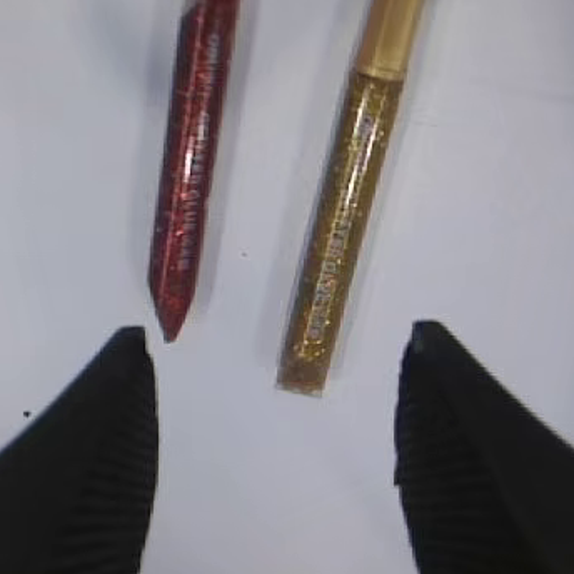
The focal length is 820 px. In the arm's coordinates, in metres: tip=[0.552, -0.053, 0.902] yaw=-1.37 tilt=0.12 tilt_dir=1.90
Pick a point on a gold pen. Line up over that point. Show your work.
Gold pen: pixel (356, 172)
Where the gripper would land: (314, 98)
Gap right in the picture ≈ 0.011 m
Gap up in the picture ≈ -0.015 m
Picture right, in the arm's axes = (cos(yaw), sin(yaw)) = (cos(-1.37), sin(-1.37)) = (0.199, -0.980)
Picture up, in the arm's axes = (-sin(yaw), cos(yaw)) = (0.980, 0.199)
Move = gap right * picture right + gap up * picture up = 0.011 * (0.199, -0.980) + (-0.015) * (0.980, 0.199) = (-0.013, -0.014) m
New position = tip + move = (0.552, -0.053) + (-0.013, -0.014) = (0.539, -0.067) m
Distance to move = sqrt((-0.013)^2 + (-0.014)^2) = 0.019 m
Lined up already (within 0.02 m)? 0.019 < 0.02, so yes
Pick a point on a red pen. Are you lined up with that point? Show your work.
Red pen: pixel (196, 196)
Where the gripper would land: (314, 98)
Gap right in the picture ≈ -0.031 m
Gap up in the picture ≈ -0.023 m
Picture right, in the arm's axes = (cos(yaw), sin(yaw)) = (cos(-1.37), sin(-1.37)) = (0.199, -0.980)
Picture up, in the arm's axes = (-sin(yaw), cos(yaw)) = (0.980, 0.199)
Move = gap right * picture right + gap up * picture up = -0.031 * (0.199, -0.980) + (-0.023) * (0.980, 0.199) = (-0.029, 0.026) m
New position = tip + move = (0.552, -0.053) + (-0.029, 0.026) = (0.523, -0.027) m
Distance to move = sqrt((-0.029)^2 + 0.026^2) = 0.039 m
Lined up (within 0.02 m)? 0.039 >= 0.02, so no
